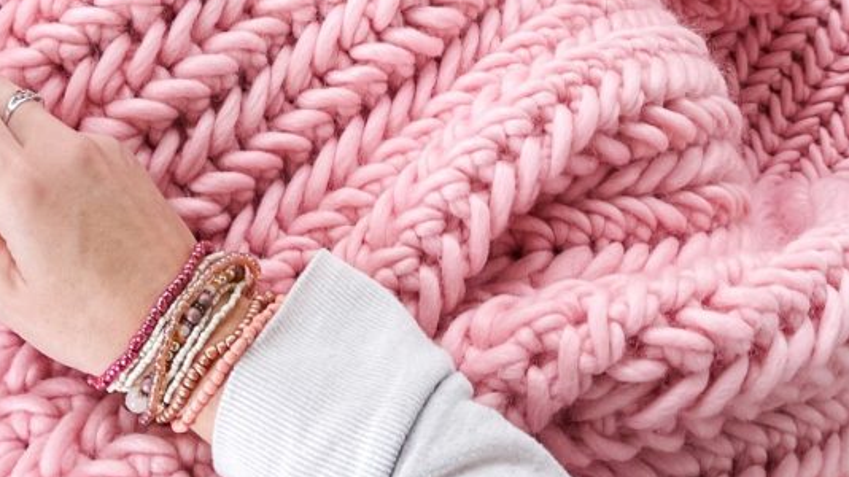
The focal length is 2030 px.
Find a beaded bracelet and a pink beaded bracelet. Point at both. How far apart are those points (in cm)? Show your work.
Beaded bracelet: at (191, 339), depth ≈ 70.4 cm
Pink beaded bracelet: at (226, 364), depth ≈ 70.7 cm
Difference in the image plane ≈ 1.5 cm
Depth difference = 70.7 - 70.4 = 0.3 cm
Straight-line distance = sqrt(difference in the image plane^2 + depth difference^2) = sqrt(1.5^2 + 0.3^2) = 1.5 cm
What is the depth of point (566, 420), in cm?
75.9
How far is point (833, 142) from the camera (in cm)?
105.2
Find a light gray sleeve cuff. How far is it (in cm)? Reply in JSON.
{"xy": [323, 399], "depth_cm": 69.1}
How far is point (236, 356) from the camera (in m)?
0.71
